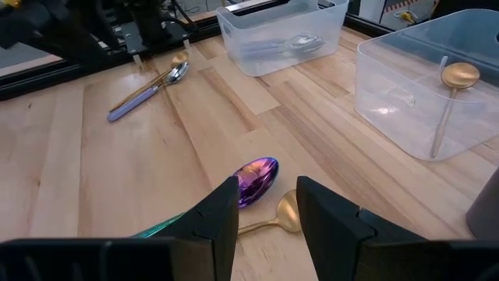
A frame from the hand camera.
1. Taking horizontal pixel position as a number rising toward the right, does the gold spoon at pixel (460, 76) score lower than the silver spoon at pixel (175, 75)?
No.
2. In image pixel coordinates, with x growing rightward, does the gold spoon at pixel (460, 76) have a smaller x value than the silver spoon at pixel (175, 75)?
No.
